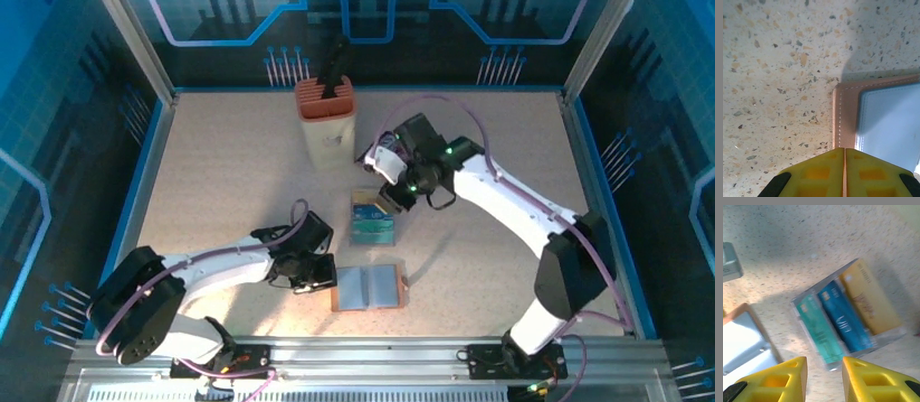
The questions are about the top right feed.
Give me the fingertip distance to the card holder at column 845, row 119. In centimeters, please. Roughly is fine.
I'd put it at 2 cm.
